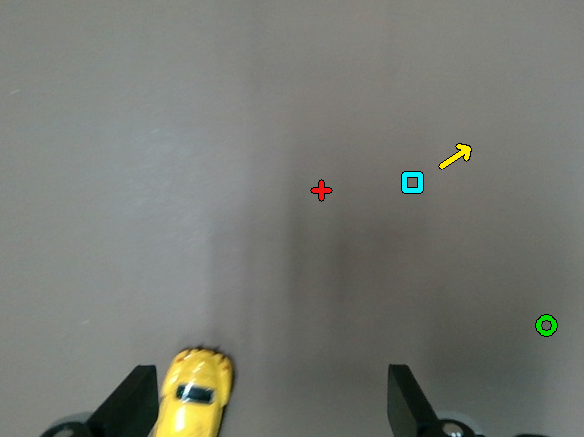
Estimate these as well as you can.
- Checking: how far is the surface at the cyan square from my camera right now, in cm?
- 30.3 centimetres
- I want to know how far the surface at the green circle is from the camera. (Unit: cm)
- 32.0 centimetres
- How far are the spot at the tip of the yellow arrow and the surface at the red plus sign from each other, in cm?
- 12.3 centimetres
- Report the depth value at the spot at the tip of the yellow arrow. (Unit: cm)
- 30.7 centimetres
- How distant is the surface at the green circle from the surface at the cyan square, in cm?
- 16.8 centimetres
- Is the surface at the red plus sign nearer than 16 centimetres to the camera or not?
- No
